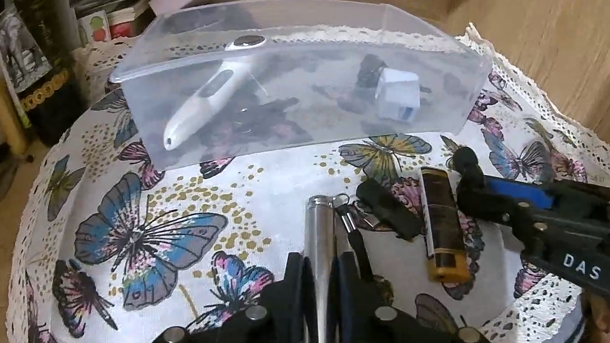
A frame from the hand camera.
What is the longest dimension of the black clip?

Roughly 4.6cm at its longest.

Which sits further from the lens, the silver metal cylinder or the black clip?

The black clip is further.

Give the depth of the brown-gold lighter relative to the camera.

Around 13.9cm.

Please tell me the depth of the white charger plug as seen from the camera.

It's 17.2cm away.

